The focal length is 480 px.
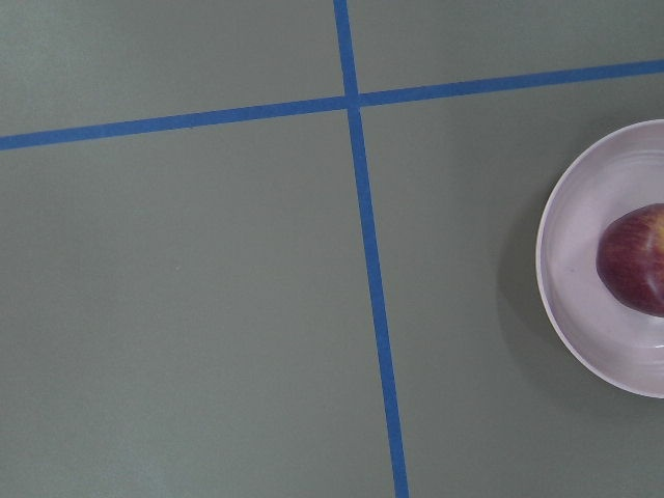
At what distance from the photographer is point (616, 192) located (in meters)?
0.360

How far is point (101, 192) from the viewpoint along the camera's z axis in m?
0.360

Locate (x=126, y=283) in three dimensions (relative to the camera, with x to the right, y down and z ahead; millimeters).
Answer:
(-154, 24, 360)

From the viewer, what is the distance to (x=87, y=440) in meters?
0.359

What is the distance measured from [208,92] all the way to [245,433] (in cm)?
25.7

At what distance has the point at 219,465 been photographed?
0.361m

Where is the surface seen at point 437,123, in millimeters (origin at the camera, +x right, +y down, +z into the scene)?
(80, -97, 366)

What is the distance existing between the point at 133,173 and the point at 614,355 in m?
0.383

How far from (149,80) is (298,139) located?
0.392 ft

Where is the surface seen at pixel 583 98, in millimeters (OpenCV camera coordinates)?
(193, -117, 368)

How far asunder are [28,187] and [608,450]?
483 mm

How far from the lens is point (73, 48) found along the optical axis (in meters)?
0.360

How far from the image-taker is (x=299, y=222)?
0.363m

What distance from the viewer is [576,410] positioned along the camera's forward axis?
1.204 feet

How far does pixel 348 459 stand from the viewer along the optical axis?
0.363 meters

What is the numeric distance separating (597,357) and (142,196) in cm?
35.6

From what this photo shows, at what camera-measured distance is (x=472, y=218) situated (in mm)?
366

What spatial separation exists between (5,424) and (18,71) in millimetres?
265
